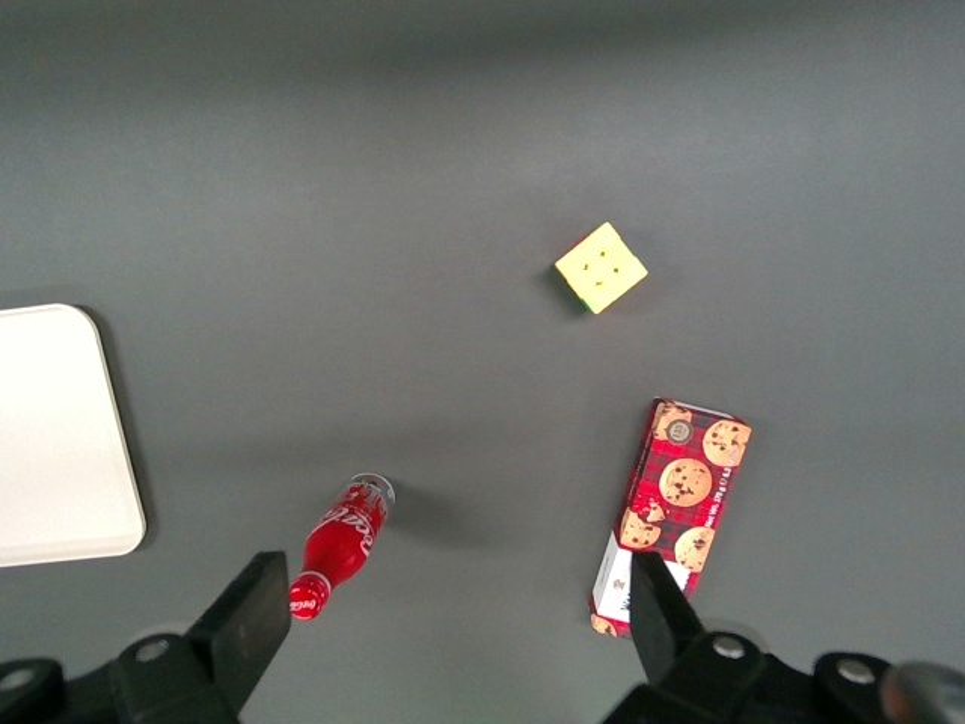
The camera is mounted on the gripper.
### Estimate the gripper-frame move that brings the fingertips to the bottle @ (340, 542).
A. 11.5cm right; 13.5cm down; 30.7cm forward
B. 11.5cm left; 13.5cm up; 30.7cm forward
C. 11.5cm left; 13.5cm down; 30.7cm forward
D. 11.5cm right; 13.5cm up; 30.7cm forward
C

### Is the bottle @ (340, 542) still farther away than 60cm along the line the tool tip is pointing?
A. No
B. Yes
A

